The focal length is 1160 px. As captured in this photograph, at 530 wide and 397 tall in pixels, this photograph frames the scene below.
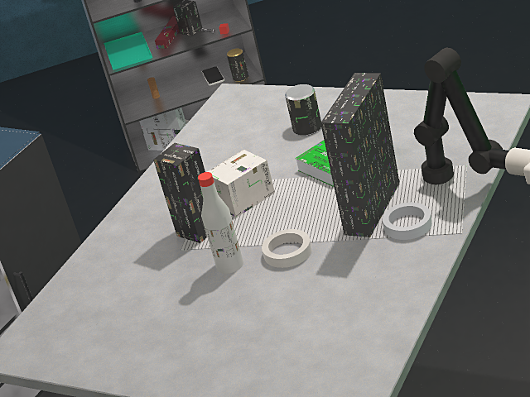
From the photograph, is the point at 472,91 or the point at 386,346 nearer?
the point at 386,346

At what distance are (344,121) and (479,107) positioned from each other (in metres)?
0.62

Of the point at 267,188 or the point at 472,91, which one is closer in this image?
the point at 267,188

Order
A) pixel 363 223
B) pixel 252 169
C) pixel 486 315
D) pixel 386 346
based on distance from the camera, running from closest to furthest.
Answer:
pixel 386 346 < pixel 363 223 < pixel 252 169 < pixel 486 315

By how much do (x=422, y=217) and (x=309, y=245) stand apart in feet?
0.83

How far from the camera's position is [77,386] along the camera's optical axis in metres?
2.26

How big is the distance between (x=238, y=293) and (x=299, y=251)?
158mm

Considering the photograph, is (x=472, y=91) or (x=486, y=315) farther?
(x=472, y=91)

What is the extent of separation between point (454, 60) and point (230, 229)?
1.903 feet

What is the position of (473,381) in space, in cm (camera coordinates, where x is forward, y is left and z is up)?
(334.3, -60.2, -53.0)

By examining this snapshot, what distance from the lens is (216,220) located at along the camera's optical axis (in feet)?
7.83

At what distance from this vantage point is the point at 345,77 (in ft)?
16.55

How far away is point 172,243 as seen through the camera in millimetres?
2601

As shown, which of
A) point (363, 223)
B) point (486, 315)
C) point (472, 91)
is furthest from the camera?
point (472, 91)

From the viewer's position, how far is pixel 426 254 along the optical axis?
2.38 m

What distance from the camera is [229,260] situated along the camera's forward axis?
8.023 ft

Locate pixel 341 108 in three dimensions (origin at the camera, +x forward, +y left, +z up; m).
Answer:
(2.363, -0.156, 0.184)

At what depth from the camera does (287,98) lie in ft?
9.28

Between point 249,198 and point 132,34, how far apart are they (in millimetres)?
2266

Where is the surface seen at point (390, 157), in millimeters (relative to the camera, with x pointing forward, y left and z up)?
(2542, -276, 90)

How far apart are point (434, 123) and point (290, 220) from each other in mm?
383

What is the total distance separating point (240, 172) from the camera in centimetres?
261.3

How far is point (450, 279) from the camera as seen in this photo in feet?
7.60
